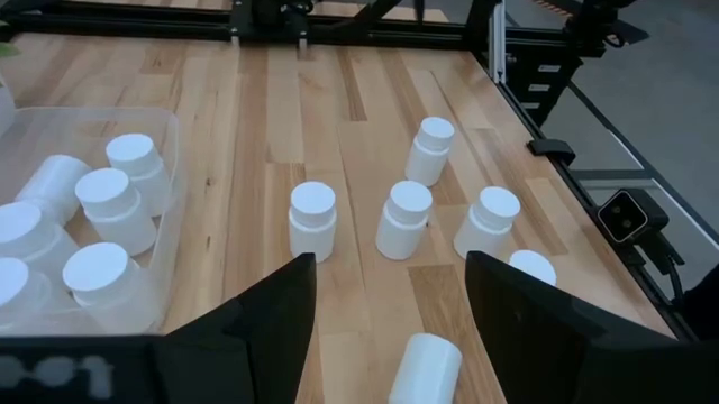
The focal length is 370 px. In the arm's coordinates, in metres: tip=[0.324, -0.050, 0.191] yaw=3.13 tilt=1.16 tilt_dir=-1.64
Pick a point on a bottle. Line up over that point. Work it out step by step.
Bottle: pixel (433, 139)
Where the gripper would land: below the image
Offset right in the image ≈ 0.074 m
Offset up in the image ≈ 0.246 m
Image right, in the arm's axes = (cos(yaw), sin(yaw)) = (cos(3.13), sin(3.13)) = (-1.000, 0.012)
Image up, in the arm's axes = (-sin(yaw), cos(yaw)) = (-0.012, -1.000)
Move = offset right × image right + offset up × image up = 0.074 × (-1.000, 0.012) + 0.246 × (-0.012, -1.000) = (-0.077, -0.245) m
Target = tip + move = (0.324, -0.050) + (-0.077, -0.245) = (0.247, -0.295) m
Length of the move = √((-0.077)² + (-0.245)²) = 0.257 m
Already lined up (within 0.02 m)? 0.257 ≥ 0.02, so no
